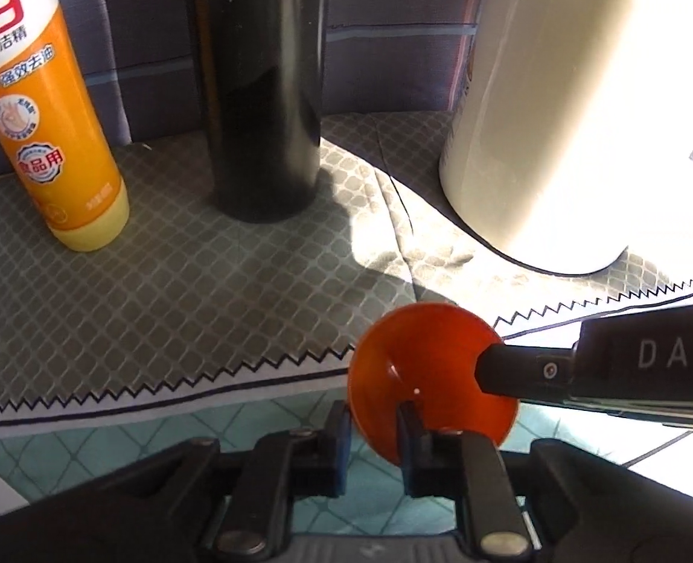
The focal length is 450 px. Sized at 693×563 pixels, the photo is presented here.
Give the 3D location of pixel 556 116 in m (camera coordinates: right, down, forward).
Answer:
(0.097, -0.078, 0.184)

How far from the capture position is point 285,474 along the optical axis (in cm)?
8.0

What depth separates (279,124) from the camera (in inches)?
8.66

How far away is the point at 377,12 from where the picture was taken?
0.272 metres

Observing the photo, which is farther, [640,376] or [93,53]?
[93,53]

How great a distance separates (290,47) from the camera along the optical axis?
18.7 centimetres

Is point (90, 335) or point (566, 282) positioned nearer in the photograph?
point (90, 335)

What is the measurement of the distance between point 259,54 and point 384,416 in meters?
0.164

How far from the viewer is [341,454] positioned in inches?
4.08

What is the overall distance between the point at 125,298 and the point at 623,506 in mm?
236

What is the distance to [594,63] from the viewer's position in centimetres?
15.4

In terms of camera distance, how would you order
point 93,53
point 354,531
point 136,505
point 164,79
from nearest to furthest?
point 136,505 → point 354,531 → point 93,53 → point 164,79

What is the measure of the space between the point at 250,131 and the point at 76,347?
14.4 centimetres

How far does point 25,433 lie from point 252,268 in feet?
0.502

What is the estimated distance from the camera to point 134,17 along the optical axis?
22.0cm

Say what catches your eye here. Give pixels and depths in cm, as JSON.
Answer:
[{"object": "yellow-orange detergent bottle", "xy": [35, 98], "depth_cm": 15.5}, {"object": "orange bowl", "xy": [415, 364], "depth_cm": 16.9}, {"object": "patterned cloth", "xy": [156, 303], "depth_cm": 22.3}, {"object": "cream jug", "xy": [578, 98], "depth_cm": 17.1}, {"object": "black flask", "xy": [261, 68], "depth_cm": 19.0}]

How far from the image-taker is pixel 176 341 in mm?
211

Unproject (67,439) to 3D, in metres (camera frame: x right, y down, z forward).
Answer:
(-0.135, 0.073, 0.175)
